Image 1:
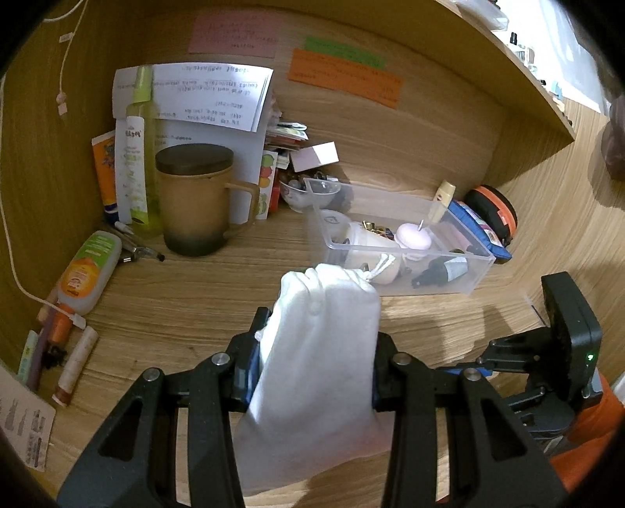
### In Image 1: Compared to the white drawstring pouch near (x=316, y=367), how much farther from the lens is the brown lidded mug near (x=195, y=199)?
13.6 cm

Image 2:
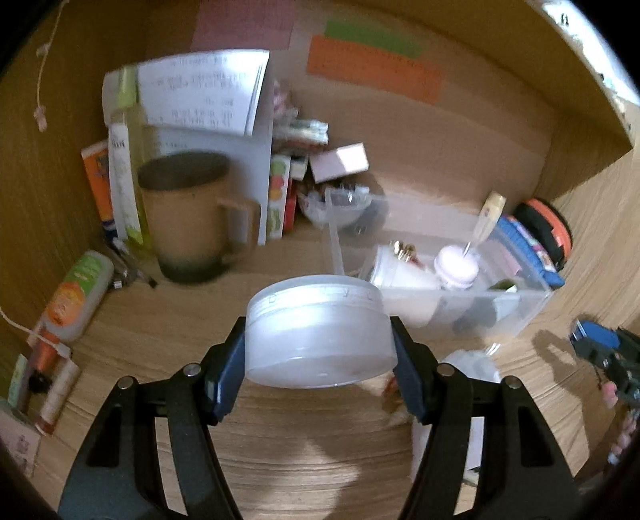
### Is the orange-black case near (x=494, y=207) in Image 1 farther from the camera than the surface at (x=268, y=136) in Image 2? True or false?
true

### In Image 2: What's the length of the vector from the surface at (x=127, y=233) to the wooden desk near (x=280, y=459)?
27.5 cm

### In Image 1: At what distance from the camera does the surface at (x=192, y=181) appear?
19.7 cm

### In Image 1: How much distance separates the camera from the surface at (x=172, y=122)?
22.3 cm

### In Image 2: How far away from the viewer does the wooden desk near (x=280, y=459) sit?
11.8 cm

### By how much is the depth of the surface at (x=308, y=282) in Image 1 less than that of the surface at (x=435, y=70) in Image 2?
16.4 cm

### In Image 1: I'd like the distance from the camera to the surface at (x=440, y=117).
38.5 cm

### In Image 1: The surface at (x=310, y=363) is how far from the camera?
7.5 cm

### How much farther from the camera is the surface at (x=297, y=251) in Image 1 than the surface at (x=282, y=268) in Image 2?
4.2 cm

